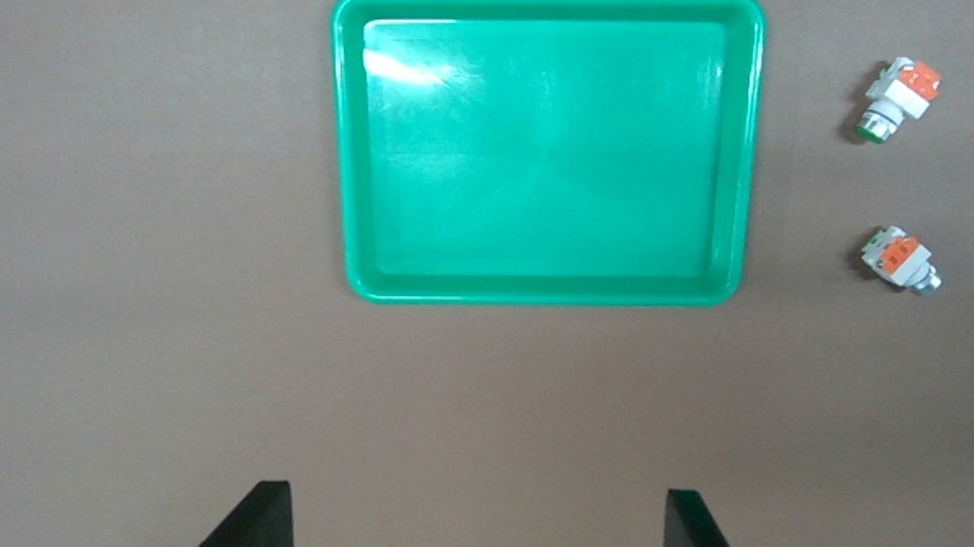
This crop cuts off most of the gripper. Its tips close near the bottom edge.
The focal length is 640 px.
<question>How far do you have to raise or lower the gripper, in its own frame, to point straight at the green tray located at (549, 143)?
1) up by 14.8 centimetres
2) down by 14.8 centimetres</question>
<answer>1)</answer>
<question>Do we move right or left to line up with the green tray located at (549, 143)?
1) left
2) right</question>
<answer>2)</answer>
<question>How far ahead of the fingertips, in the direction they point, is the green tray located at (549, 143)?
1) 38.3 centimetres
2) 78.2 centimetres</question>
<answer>1)</answer>
